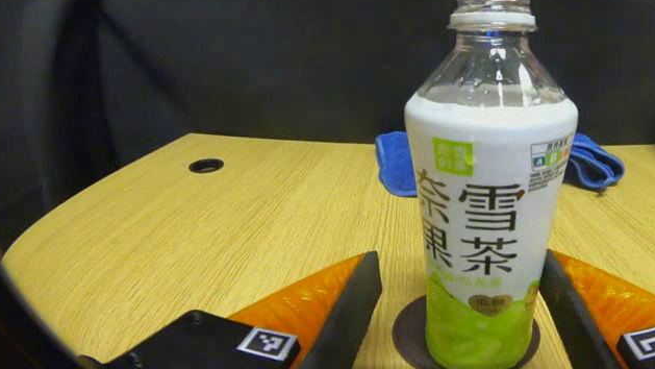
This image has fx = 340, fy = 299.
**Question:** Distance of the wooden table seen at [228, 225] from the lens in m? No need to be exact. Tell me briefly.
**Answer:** I'd say 0.34 metres.

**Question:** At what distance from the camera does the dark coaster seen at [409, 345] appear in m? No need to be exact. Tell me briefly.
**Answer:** About 0.17 metres from the camera.

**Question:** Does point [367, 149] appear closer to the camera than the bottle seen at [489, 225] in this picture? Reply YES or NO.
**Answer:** NO

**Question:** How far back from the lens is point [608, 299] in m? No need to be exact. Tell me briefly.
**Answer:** It's roughly 0.08 metres from the lens.

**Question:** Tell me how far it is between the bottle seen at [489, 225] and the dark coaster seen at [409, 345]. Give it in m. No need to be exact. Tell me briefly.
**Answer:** ~0.12 metres

